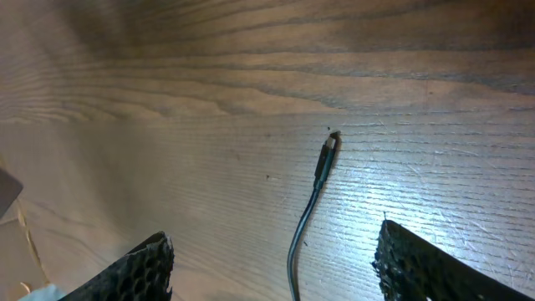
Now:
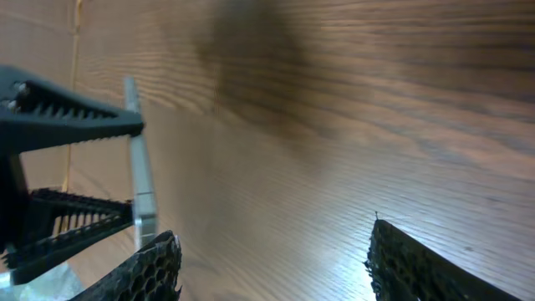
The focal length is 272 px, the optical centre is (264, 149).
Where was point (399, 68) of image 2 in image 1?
[189, 45]
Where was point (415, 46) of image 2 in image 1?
[192, 23]
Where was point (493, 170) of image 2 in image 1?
[261, 112]
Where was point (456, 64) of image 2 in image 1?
[218, 33]
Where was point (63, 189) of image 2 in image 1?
[22, 222]
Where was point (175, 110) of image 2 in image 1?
[70, 123]
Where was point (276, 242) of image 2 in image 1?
[169, 212]
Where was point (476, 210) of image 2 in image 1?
[262, 146]
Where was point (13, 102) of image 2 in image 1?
out of view
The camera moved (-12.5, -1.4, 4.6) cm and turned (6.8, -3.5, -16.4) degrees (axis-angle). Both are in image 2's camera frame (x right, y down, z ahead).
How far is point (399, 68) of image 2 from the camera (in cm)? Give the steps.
In image 1: (189, 45)
Lens distortion: small
With the camera's turn undone = (189, 45) rotated by (-6.8, 3.5, 16.4) degrees = (235, 68)
Disparity in x = 235 - 399 = -164 px
Pixels from centre = 235 - 264 = -29 px
Depth = (focal length * move right - pixels from centre * move ahead) / disparity = (272 * (-12.5) - (-29) * 4.6) / (-164) = (-3400 - (-133.4)) / (-164) = -3266.6 / (-164) = 19.9 cm
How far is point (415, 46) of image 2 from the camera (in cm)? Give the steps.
In image 1: (192, 23)
Lens distortion: small
With the camera's turn undone = (192, 23) rotated by (-6.8, 3.5, 16.4) degrees = (244, 49)
Disparity in x = 244 - 415 = -171 px
Pixels from centre = 244 - 264 = -20 px
Depth = (focal length * move right - pixels from centre * move ahead) / disparity = (272 * (-12.5) - (-20) * 4.6) / (-171) = (-3400 - (-92)) / (-171) = -3308 / (-171) = 19.3 cm
